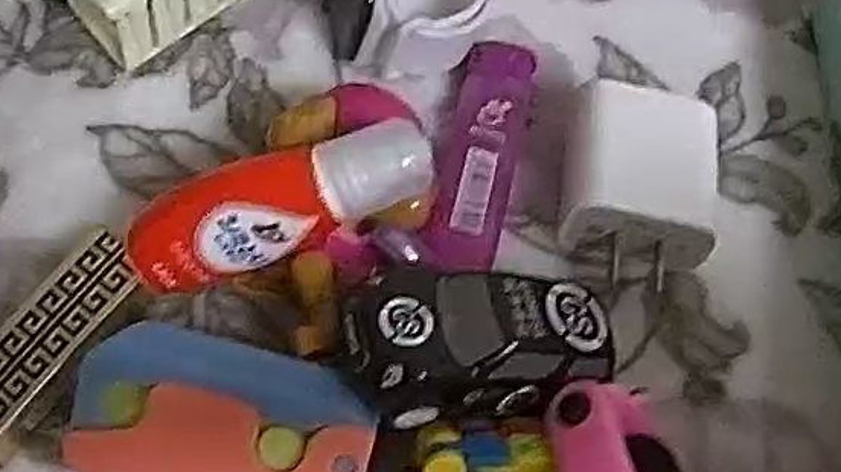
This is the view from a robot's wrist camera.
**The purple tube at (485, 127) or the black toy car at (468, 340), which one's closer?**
the black toy car

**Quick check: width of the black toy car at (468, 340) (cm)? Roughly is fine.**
about 3 cm

